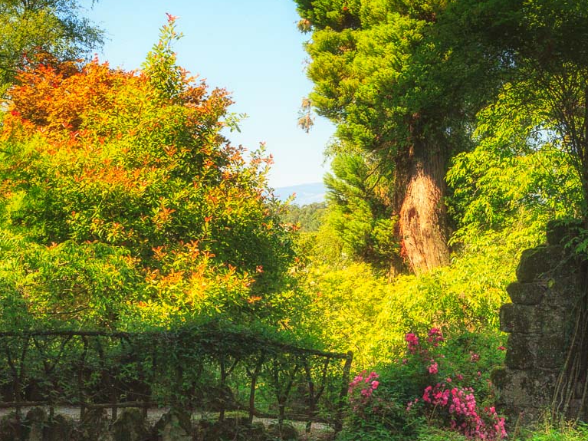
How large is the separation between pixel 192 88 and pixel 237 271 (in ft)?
12.9

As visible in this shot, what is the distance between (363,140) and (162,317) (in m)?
5.74

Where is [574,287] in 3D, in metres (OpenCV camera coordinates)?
(2.83, 0.68, 8.70)

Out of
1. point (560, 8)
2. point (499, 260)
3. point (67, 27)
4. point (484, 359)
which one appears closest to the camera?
point (560, 8)

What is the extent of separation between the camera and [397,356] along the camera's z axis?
11.1m

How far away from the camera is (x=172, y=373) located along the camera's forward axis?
9.17 metres

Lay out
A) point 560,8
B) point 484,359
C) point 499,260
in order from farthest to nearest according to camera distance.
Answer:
point 499,260
point 484,359
point 560,8

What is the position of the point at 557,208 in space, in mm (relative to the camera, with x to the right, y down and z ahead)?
(2937, -125, 9607)

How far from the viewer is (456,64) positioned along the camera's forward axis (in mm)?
8907

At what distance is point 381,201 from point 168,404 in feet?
32.2

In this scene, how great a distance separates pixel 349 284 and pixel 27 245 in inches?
256

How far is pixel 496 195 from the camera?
587 inches

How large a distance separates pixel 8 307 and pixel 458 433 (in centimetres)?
749

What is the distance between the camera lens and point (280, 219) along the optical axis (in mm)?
17500

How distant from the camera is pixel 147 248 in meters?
14.8

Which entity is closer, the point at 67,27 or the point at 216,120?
the point at 216,120

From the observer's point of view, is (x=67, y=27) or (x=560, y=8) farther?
(x=67, y=27)

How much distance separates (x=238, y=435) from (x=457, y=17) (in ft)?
15.4

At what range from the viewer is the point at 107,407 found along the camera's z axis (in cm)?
913

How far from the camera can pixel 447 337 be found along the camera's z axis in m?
11.4

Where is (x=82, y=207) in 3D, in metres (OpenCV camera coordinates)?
(-3.35, -0.22, 14.57)

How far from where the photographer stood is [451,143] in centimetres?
1631

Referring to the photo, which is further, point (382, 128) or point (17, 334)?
point (382, 128)
